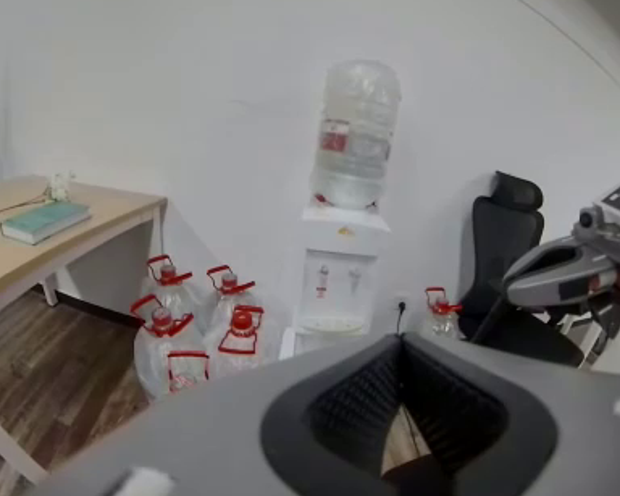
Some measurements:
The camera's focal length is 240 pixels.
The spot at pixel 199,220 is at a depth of 1.078 m.
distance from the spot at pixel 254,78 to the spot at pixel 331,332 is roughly 1.021 m
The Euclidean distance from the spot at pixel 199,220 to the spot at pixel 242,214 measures 0.201 m.
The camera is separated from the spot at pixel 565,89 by 0.696 m.
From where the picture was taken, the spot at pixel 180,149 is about 0.988 m away.
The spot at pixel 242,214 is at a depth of 1.052 m.
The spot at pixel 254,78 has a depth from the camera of 0.874 m.
